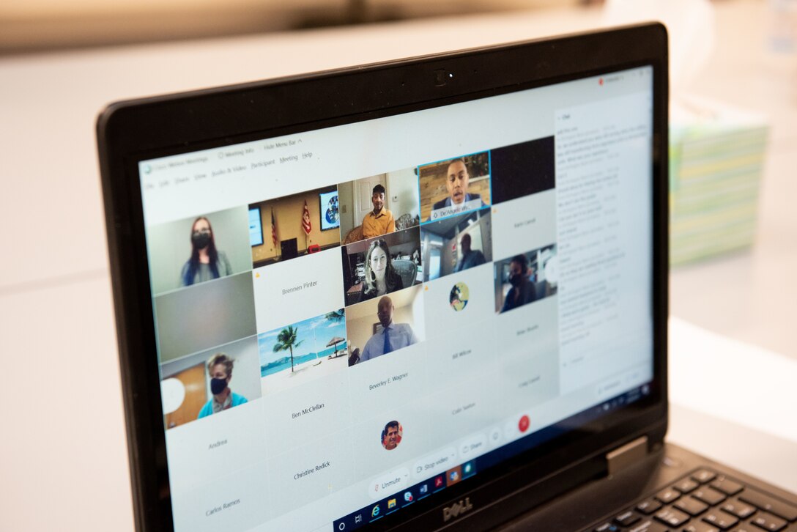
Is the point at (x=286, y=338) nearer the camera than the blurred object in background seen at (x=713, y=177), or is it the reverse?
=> That would be the point at (x=286, y=338).
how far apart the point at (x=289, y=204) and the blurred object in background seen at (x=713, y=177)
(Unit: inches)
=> It comes to 22.6 inches.
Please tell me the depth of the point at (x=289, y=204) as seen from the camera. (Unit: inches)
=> 21.2 inches.
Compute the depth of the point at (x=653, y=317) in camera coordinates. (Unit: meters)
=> It's roughly 0.697 meters from the lens.
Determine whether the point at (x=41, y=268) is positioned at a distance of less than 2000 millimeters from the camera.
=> yep
